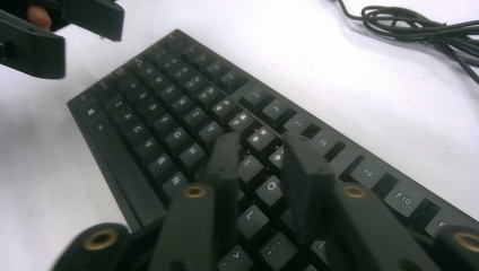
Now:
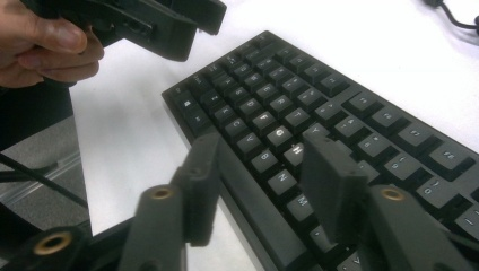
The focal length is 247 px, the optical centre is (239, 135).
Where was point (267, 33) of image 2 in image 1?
[177, 32]
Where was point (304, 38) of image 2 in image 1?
[217, 35]
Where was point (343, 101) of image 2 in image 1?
[240, 97]
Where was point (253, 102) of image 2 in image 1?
[155, 104]
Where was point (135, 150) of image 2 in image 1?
[38, 167]
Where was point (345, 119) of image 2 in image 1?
[238, 114]
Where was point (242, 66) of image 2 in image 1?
[149, 67]
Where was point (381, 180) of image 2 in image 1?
[265, 172]
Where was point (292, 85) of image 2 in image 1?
[194, 84]
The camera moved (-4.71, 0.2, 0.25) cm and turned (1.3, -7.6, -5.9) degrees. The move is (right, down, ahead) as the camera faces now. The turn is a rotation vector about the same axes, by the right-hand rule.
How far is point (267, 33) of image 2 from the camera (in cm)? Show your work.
Same point in image 1: (177, 32)
Lens distortion: small
Without the rotation = (177, 32) rotated by (-1.3, 7.6, 5.9) degrees = (221, 37)
Shift in x = 221 - 267 = -46 px
Pixels from centre = 221 - 239 = -18 px
Depth = (focal length * move right - pixels from centre * move ahead) / shift = (247 * (-4.71) - (-18) * 0.25) / (-46) = (-1163.37 - (-4.5)) / (-46) = -1158.87 / (-46) = 25.2 cm
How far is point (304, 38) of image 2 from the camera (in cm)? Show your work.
Same point in image 1: (217, 35)
Lens distortion: small
Without the rotation = (217, 35) rotated by (-1.3, 7.6, 5.9) degrees = (260, 41)
Shift in x = 260 - 304 = -44 px
Pixels from centre = 260 - 239 = 21 px
Depth = (focal length * move right - pixels from centre * move ahead) / shift = (247 * (-4.71) - 21 * 0.25) / (-44) = (-1163.37 - 5.25) / (-44) = -1168.62 / (-44) = 26.6 cm
